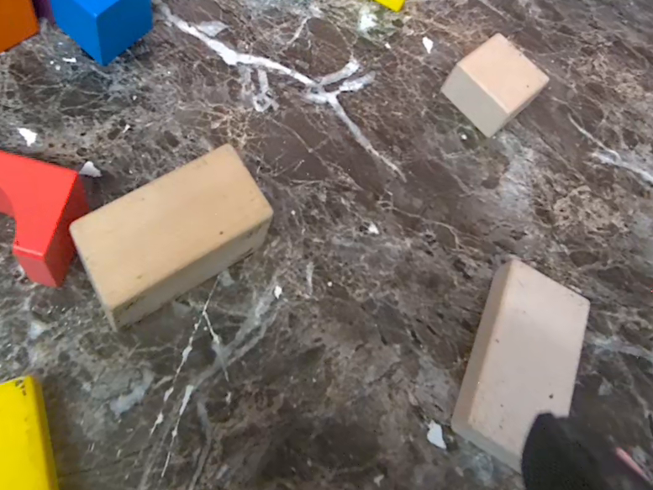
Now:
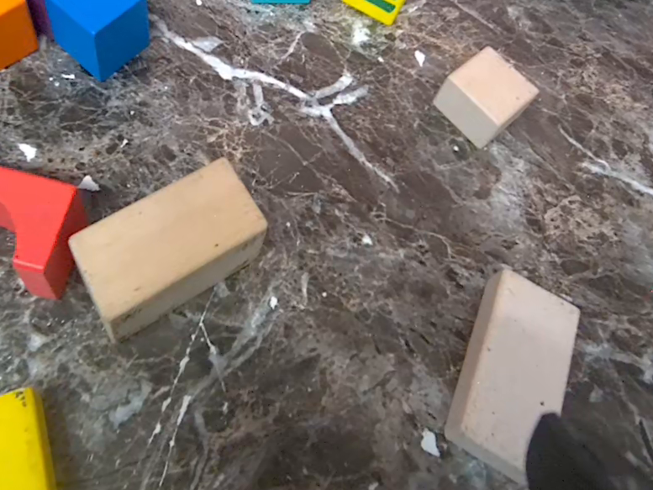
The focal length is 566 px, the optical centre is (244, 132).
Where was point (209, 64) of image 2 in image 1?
[213, 49]
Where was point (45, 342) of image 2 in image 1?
[46, 330]
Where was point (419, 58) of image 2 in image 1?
[427, 45]
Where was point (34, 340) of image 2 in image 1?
[34, 328]
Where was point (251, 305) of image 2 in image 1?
[255, 294]
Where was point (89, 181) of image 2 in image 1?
[90, 167]
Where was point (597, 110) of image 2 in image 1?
[608, 99]
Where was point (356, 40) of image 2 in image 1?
[363, 26]
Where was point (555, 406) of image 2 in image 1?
[563, 400]
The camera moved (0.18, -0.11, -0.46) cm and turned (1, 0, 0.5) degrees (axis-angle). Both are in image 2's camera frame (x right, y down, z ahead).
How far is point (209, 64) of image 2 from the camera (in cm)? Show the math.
In image 1: (213, 49)
Lens distortion: small
With the camera's turn undone = (213, 49) rotated by (-1, 0, -0.5) degrees = (212, 59)
Shift in y = 59 - 64 = -5 px, too small to triangulate
Estimated depth ≈ 25.8 cm
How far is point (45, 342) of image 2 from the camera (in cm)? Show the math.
In image 1: (46, 330)
Lens distortion: small, but non-square pixels can throw off triangulation
Estimated depth ≈ 19.1 cm
